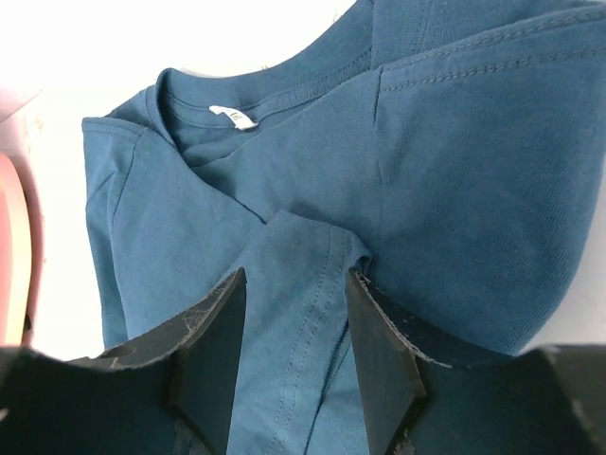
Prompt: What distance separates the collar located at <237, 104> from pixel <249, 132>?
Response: ~1.6 cm.

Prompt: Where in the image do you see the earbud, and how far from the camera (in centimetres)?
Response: Not in this picture.

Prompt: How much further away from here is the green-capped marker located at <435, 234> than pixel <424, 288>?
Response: Not in view.

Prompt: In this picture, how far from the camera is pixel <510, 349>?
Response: ~11.1 cm.

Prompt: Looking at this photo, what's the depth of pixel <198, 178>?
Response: ~18.8 cm.

